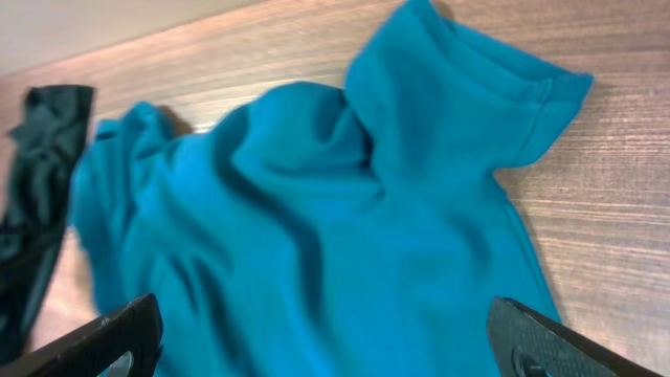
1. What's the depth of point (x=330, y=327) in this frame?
~0.280 metres
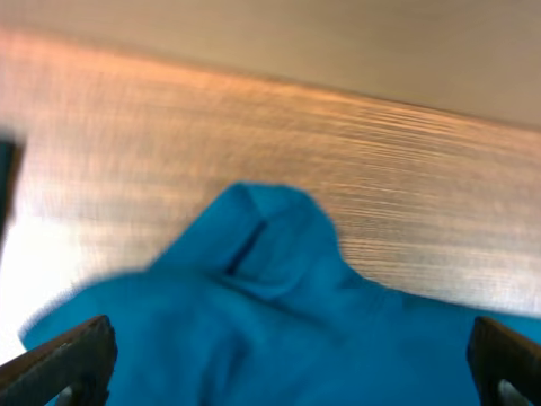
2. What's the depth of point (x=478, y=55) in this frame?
~0.205 metres
